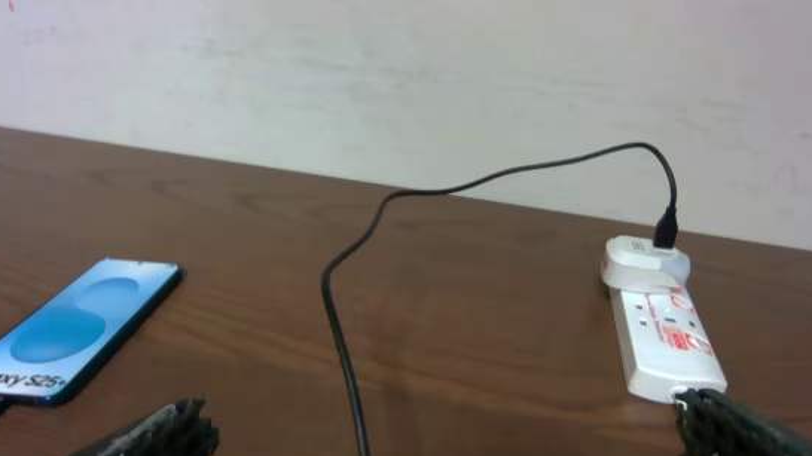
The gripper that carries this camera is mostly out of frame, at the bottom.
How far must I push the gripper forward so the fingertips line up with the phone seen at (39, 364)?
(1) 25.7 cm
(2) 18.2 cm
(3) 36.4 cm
2
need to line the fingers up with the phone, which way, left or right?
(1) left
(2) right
1
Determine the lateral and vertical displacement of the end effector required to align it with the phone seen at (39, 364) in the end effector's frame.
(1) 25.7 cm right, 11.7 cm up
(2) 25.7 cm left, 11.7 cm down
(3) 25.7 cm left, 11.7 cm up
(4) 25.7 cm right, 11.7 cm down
2
